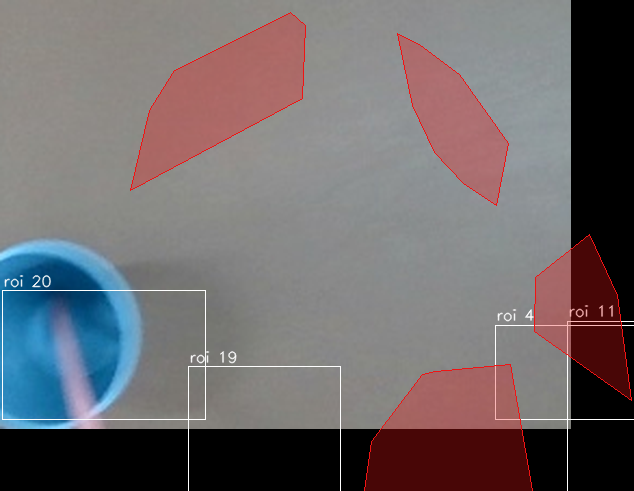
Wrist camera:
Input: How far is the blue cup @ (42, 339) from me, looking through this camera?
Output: Estimated at 16.5 inches.
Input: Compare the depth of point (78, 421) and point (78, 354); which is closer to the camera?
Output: Point (78, 421), I think.
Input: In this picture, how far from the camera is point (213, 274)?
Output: The depth is 17.6 inches.
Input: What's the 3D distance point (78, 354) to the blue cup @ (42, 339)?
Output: I'd say 0.9 inches.
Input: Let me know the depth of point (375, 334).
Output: Approximately 17.8 inches.
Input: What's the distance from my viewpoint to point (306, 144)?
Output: Roughly 18.1 inches from the viewpoint.
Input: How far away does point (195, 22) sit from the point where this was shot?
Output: Roughly 18.1 inches.
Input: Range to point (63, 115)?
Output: I'd say 17.6 inches.
